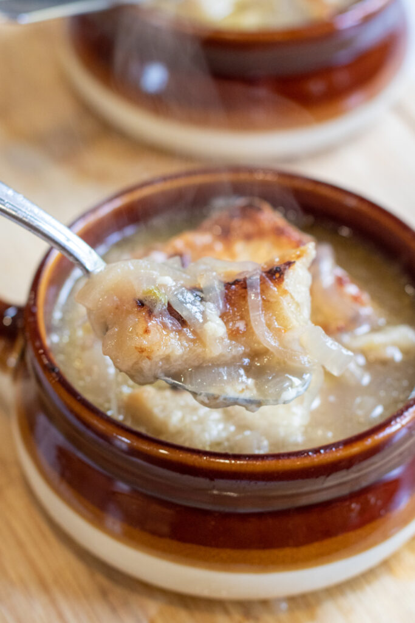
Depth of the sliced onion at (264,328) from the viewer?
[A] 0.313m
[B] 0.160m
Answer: A
